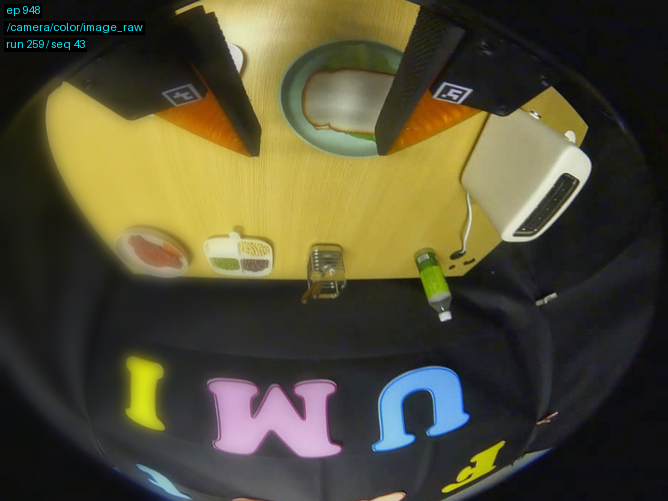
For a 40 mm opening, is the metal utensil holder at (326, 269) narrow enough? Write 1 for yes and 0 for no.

0

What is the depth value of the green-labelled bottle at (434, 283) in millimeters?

536 mm

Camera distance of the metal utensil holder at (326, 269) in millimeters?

509 mm

